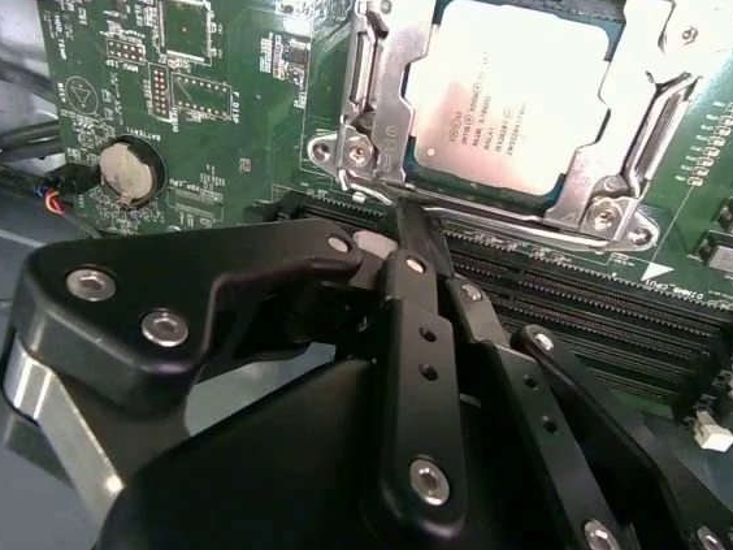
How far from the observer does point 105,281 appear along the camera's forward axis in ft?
0.24

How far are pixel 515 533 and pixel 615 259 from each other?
0.10 meters

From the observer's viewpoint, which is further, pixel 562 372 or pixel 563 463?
pixel 562 372

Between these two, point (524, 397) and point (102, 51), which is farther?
point (102, 51)

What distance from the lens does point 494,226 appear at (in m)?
0.15

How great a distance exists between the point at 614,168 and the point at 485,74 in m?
0.04

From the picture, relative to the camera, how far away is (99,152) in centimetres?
18.1

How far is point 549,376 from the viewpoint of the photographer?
4.30 inches

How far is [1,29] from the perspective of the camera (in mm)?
182

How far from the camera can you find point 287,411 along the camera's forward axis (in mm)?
73

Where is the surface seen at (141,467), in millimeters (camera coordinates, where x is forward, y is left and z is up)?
(63, 27, -23)

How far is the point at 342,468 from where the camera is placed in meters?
0.07

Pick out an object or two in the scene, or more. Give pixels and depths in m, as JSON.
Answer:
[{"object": "cpu", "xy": [499, 102], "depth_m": 0.127}]

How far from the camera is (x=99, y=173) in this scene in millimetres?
185

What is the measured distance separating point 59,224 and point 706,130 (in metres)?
0.23

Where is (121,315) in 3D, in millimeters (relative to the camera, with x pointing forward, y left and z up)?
(69, 33, -5)

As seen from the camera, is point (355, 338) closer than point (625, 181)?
Yes

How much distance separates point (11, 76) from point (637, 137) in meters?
0.21
